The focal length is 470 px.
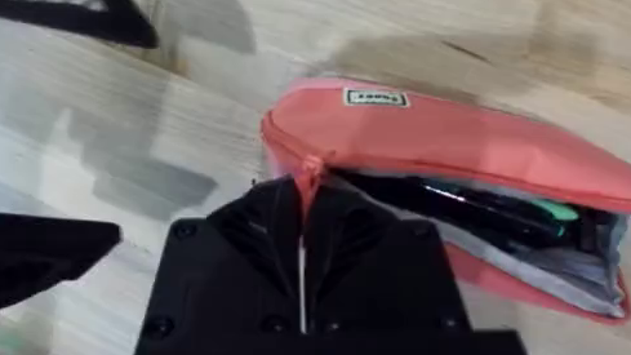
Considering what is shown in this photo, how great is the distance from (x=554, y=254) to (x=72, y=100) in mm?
353

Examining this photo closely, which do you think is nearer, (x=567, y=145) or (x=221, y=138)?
(x=567, y=145)

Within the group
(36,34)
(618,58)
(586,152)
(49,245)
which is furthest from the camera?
(36,34)

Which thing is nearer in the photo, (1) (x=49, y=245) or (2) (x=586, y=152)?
(1) (x=49, y=245)

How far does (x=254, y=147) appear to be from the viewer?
13.64 inches

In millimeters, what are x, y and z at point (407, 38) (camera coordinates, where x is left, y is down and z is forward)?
(-62, -95, 320)

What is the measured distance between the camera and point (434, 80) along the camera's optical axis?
323mm

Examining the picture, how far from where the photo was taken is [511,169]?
23.7 cm

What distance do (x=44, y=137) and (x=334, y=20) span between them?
0.243 m

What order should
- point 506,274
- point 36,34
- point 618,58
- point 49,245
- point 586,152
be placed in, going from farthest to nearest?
point 36,34
point 618,58
point 506,274
point 586,152
point 49,245

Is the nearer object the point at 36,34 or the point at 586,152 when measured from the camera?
the point at 586,152

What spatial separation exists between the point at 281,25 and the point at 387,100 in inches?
4.43

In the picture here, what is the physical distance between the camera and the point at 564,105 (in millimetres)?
316

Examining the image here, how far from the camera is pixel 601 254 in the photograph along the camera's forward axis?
11.28 inches

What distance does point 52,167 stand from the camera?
1.208 ft

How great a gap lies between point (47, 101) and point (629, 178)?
387 millimetres

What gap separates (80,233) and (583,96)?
312 mm

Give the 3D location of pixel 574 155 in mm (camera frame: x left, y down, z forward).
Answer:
(-130, -11, 242)

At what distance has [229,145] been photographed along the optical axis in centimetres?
34.8

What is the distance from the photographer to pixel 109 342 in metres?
0.391

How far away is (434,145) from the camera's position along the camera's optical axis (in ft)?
0.769

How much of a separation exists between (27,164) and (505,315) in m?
0.382

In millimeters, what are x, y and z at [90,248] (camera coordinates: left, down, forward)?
(108, 34, 225)
